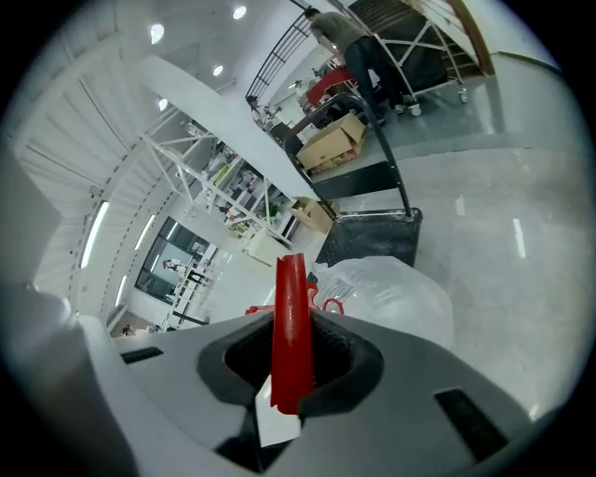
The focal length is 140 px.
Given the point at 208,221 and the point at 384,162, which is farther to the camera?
the point at 208,221

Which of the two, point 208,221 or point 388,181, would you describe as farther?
point 208,221

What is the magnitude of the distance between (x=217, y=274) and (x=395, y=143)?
507.0 cm

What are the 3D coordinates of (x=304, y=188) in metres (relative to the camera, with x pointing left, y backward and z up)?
(-0.106, -1.459, 0.568)

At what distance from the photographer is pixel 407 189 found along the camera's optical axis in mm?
847

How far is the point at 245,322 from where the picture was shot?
0.08 m

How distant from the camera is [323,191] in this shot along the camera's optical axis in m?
0.83

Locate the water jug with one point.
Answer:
(396, 293)

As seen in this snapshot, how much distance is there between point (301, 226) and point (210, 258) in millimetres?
5373

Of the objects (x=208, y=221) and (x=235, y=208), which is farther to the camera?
(x=208, y=221)

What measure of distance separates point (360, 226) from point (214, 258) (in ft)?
19.65

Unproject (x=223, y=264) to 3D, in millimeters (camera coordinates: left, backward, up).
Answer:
(2368, -4303, -749)

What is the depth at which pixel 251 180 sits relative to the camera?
120.29 inches

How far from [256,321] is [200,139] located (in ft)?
5.38

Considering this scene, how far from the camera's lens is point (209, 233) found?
5240mm

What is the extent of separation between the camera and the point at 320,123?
246.1cm

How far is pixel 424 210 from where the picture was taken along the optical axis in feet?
2.38

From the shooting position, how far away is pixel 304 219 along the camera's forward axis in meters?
1.35
